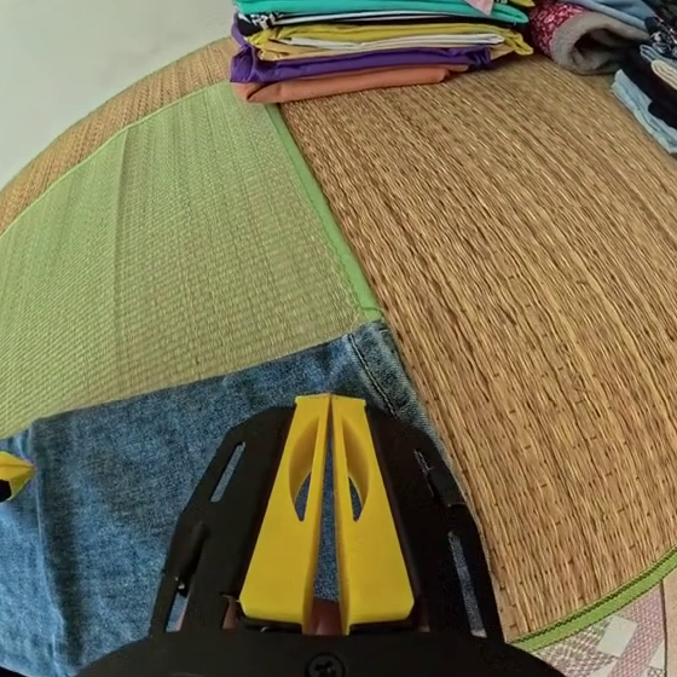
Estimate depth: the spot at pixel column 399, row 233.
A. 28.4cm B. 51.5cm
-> A. 28.4cm
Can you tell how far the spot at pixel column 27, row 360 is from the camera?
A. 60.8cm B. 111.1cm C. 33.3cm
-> C. 33.3cm
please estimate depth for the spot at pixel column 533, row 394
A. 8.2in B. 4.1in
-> A. 8.2in
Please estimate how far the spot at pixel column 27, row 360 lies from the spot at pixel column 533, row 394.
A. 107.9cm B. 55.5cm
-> B. 55.5cm
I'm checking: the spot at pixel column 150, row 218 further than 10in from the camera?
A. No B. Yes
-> B. Yes
